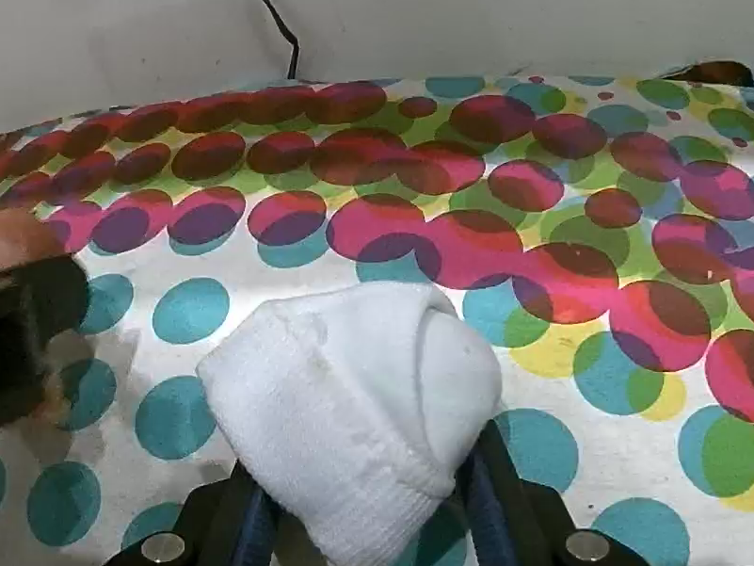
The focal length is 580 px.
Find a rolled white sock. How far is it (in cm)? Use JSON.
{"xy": [364, 404], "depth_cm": 8.7}
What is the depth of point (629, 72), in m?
0.225
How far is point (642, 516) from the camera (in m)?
0.111
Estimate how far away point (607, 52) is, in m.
0.220
